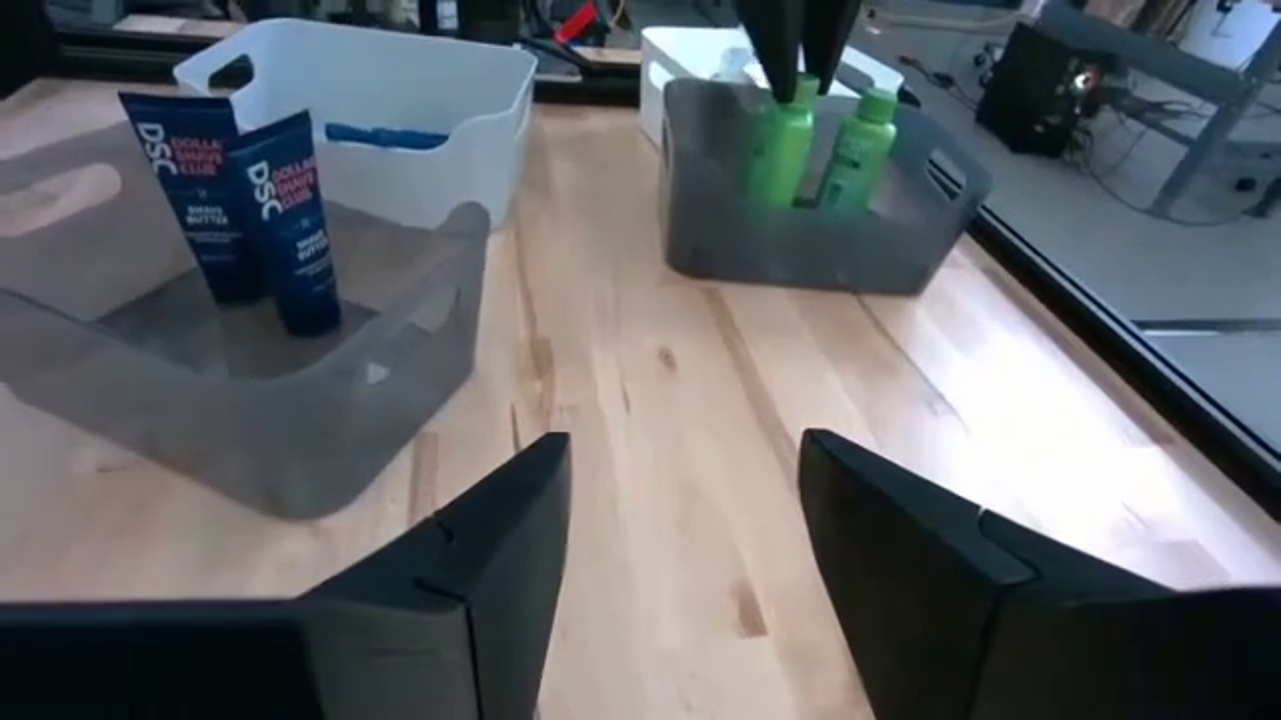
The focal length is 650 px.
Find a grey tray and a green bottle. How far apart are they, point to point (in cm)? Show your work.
Grey tray: pixel (873, 251), depth ~ 40.1 cm
Green bottle: pixel (865, 139), depth ~ 43.0 cm
Difference in the image plane ~ 7.9 cm
Depth difference = 43.0 - 40.1 = 2.9 cm
Straight-line distance = sqrt(difference in the image plane**2 + depth difference**2) = sqrt(7.9**2 + 2.9**2) = 8.4 cm
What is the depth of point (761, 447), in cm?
31.1
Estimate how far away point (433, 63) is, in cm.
46.8
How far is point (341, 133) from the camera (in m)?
0.39
